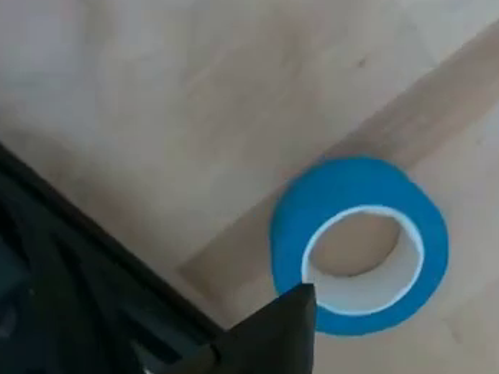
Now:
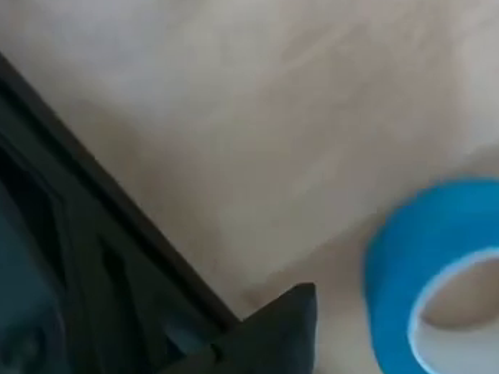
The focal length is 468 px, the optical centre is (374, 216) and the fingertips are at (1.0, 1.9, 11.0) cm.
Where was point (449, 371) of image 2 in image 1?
[338, 304]
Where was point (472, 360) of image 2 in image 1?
[360, 295]
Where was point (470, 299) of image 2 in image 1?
[356, 249]
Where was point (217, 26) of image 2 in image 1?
[125, 61]
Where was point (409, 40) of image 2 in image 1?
[275, 57]
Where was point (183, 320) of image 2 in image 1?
[137, 300]
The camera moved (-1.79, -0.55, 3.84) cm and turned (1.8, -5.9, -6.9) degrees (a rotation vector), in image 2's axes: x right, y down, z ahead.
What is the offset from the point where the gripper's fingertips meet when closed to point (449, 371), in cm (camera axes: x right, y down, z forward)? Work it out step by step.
In image 1: (338, 304)
Lens distortion: small
Without the rotation = (338, 304) rotated by (-1.8, 5.9, 6.9) degrees = (375, 317)
Shift in x = 375 − 449 = -74 px
Pixels from centre = 375 − 374 = 1 px
Depth = (focal length × move right − pixels from centre × move ahead) ÷ shift = (468 × (-1.79) − 1 × 3.84) ÷ (-74) = (-837.72 − 3.84) ÷ (-74) = -841.56 ÷ (-74) = 11.4 cm
Right of the camera = (x − centre x) × depth ÷ focal length = (449 − 374) × 11.4 ÷ 468 = 1.8 cm
Down from the camera = (y − centre y) × depth ÷ focal length = (371 − 216) × 11.4 ÷ 468 = 3.8 cm
From the fingertips = (right, down, depth) − fingertips = (1.8, 3.8, 11.4) − (1.0, 1.9, 11.0) = (0.8, 1.9, 0.4) cm
Is that point where the fingertips would close? no
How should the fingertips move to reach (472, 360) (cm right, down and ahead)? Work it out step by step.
In image 1: (360, 295)
Lens distortion: small
Without the rotation = (360, 295) rotated by (-1.8, 5.9, 6.9) degrees = (398, 311)
Shift in x = 398 − 472 = -74 px
Pixels from centre = 398 − 374 = 24 px
Depth = (focal length × move right − pixels from centre × move ahead) ÷ shift = (468 × (-1.79) − 24 × 3.84) ÷ (-74) = (-837.72 − 92.16) ÷ (-74) = -929.88 ÷ (-74) = 12.6 cm
Right of the camera = (x − centre x) × depth ÷ focal length = (472 − 374) × 12.6 ÷ 468 = 2.6 cm
Down from the camera = (y − centre y) × depth ÷ focal length = (360 − 216) × 12.6 ÷ 468 = 3.9 cm
From the fingertips = (right, down, depth) − fingertips = (2.6, 3.9, 12.6) − (1.0, 1.9, 11.0) = (1.6, 2.0, 1.6) cm
Is that point where the fingertips would close? no
